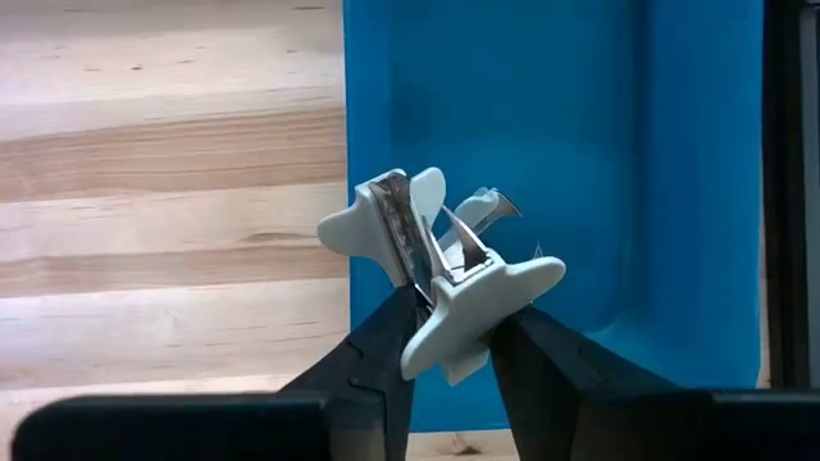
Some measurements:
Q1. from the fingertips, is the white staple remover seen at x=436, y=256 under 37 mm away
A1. Yes

